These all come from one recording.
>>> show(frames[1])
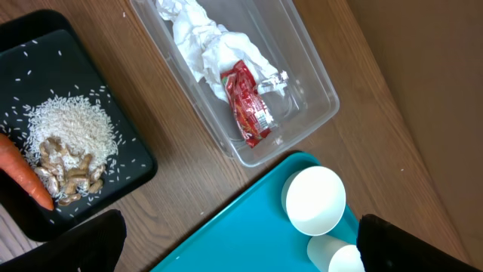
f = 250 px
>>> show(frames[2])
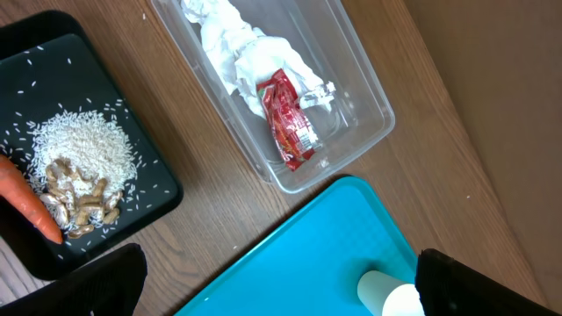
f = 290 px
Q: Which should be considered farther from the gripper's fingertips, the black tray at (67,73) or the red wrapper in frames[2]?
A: The black tray
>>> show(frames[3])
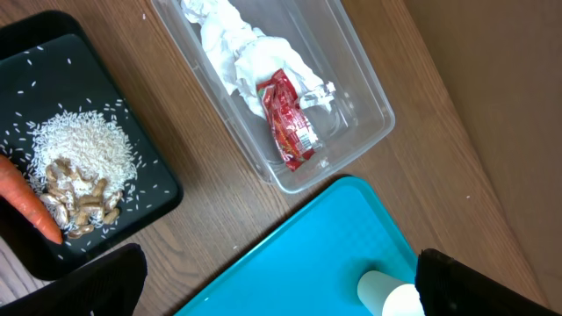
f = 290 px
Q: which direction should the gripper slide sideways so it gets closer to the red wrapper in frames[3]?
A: Right
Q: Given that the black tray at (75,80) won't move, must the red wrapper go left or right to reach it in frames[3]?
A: Left
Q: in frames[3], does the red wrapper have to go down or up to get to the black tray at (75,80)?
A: Up
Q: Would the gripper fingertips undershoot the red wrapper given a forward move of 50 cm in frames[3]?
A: No
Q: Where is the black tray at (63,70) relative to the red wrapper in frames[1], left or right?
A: Left
